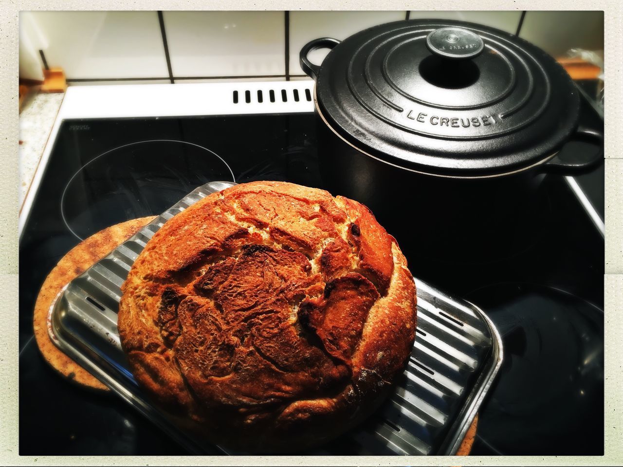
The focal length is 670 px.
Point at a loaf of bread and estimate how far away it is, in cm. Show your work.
Location: (268, 316)
Edges: (120, 333), (415, 299)
Apparent size = sqrt((415 - 120)^2 + (333 - 299)^2) = 297 px
Actual size ≈ 22.7 cm
Depth = focal length * actual size / apparent size = 670 * 22.7 / 297 = 51.2 cm
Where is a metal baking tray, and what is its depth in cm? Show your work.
Location: (391, 431)
Edges: (51, 313), (484, 393)
Apparent size = sqrt((484 - 51)^2 + (393 - 313)^2) = 440 px
Actual size ≈ 37.6 cm
Depth = focal length * actual size / apparent size = 670 * 37.6 / 440 = 57.3 cm
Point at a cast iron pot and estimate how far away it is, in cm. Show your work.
Location: (445, 129)
Edges: (315, 95), (592, 167)
Apparent size = sqrt((592 - 315)^2 + (167 - 95)^2) = 286 px
Actual size ≈ 25.1 cm
Depth = focal length * actual size / apparent size = 670 * 25.1 / 286 = 58.8 cm
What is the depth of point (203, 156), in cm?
71.9
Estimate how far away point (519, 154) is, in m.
0.561
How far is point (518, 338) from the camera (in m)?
0.596
